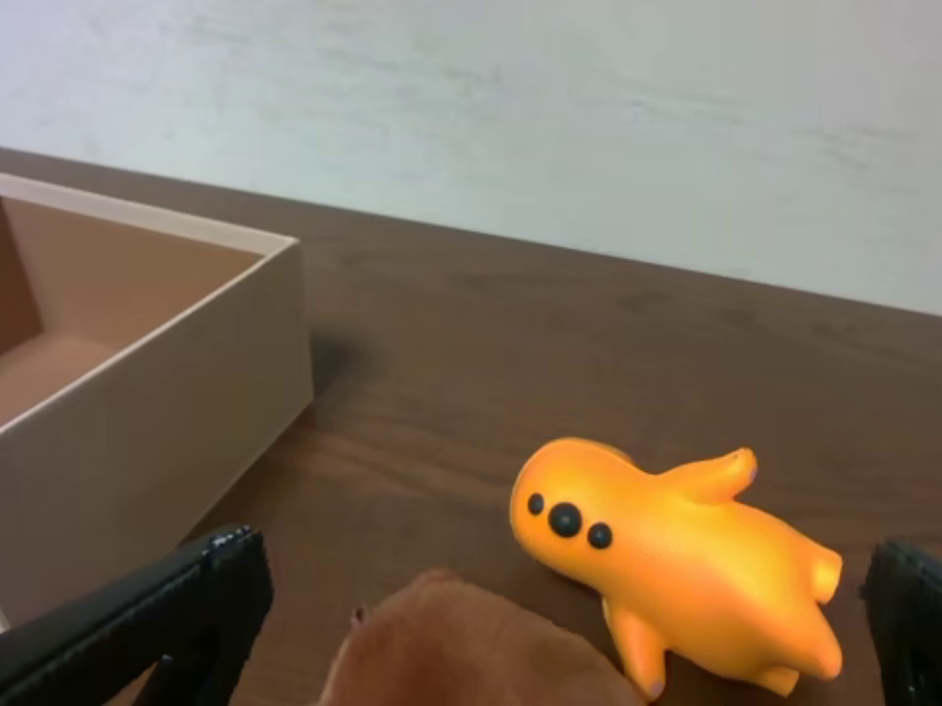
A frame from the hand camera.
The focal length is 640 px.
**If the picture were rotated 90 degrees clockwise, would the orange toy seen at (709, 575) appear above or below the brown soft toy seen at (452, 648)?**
Below.

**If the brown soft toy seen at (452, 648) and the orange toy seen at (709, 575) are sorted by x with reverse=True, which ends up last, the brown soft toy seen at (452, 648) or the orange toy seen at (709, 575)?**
The brown soft toy.

